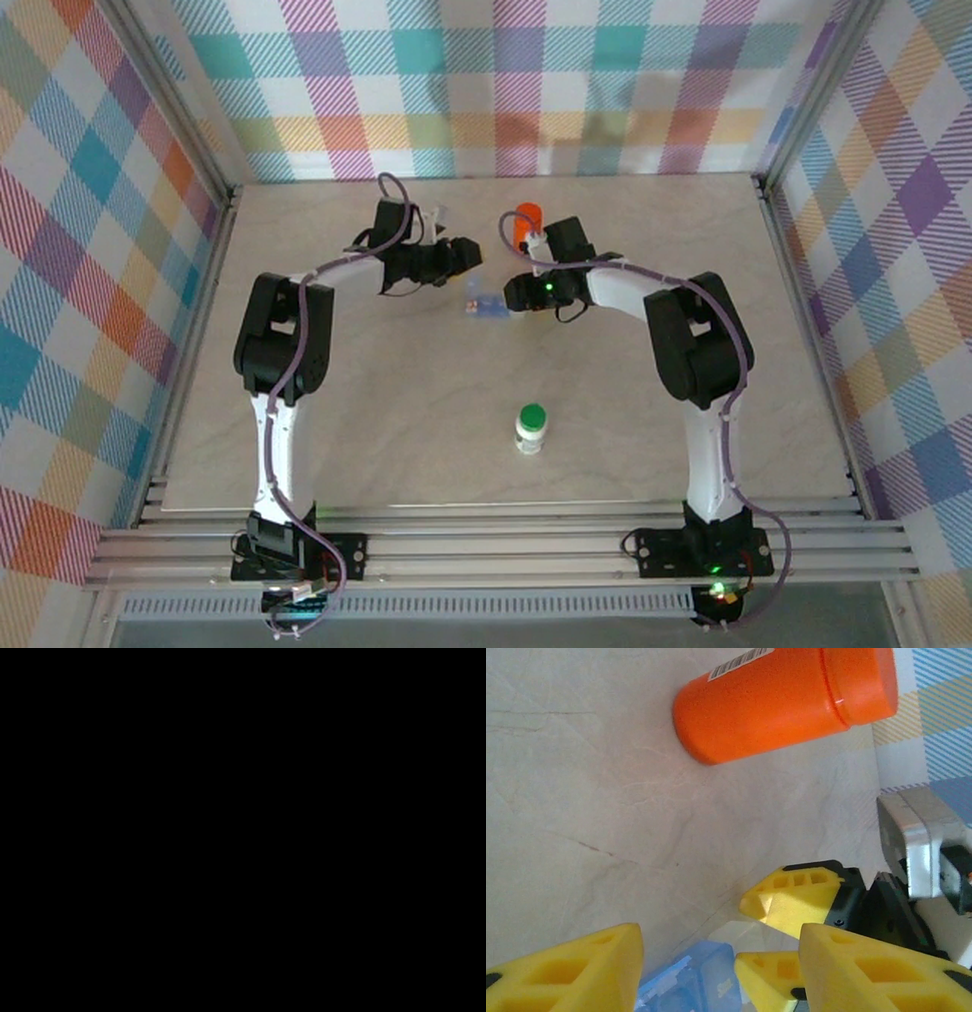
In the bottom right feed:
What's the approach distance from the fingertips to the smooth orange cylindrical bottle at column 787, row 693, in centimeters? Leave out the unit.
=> 8.2
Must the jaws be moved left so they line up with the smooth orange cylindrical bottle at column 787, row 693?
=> No.
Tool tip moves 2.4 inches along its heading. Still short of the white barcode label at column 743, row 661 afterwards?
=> Yes.
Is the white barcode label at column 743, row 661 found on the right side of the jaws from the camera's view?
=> Yes.
